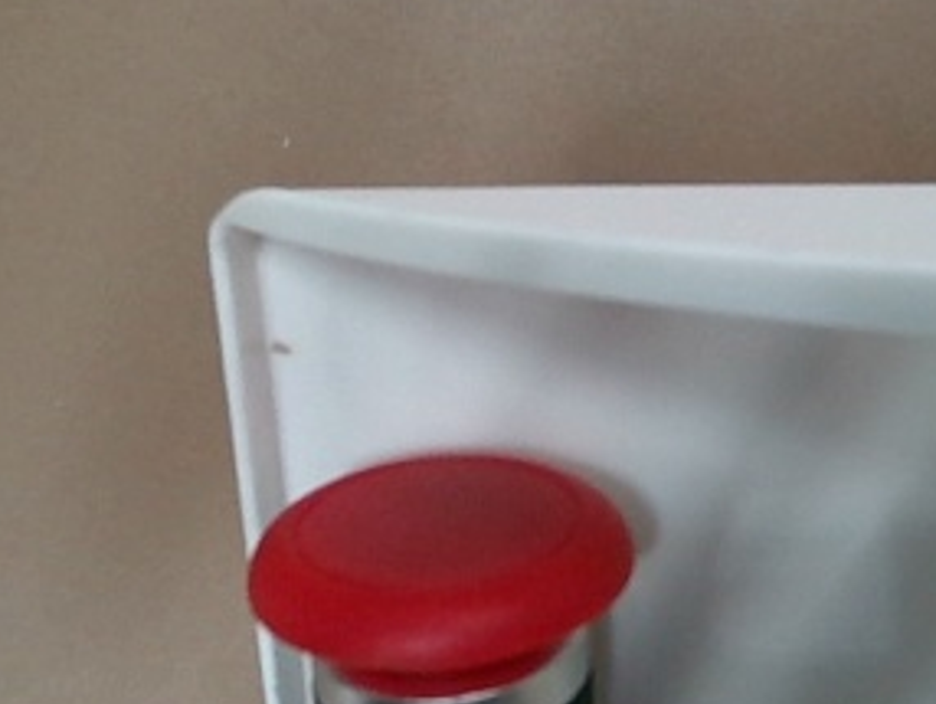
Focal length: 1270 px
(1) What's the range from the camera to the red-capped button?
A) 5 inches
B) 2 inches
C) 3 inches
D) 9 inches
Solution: A) 5 inches
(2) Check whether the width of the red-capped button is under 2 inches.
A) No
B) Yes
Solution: B) Yes
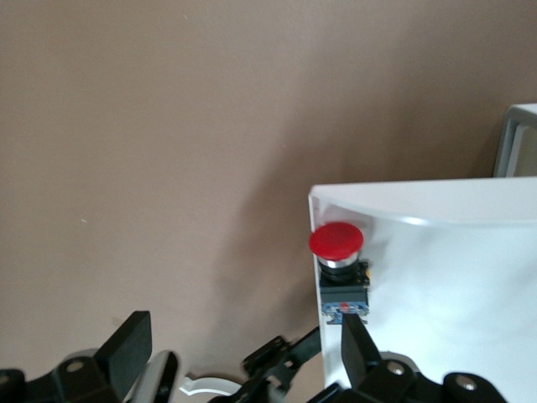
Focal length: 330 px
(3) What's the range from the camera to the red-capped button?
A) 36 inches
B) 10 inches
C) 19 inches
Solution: B) 10 inches
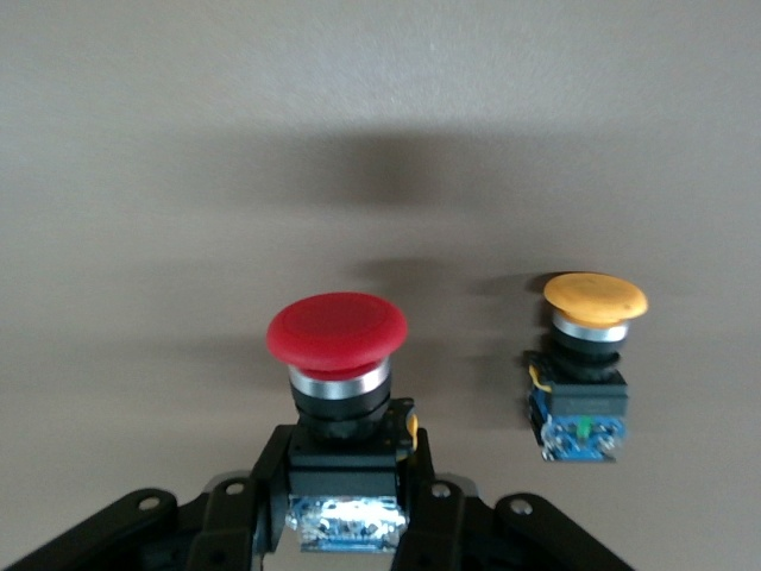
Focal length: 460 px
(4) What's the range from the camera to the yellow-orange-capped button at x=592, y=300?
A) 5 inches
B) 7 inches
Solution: B) 7 inches
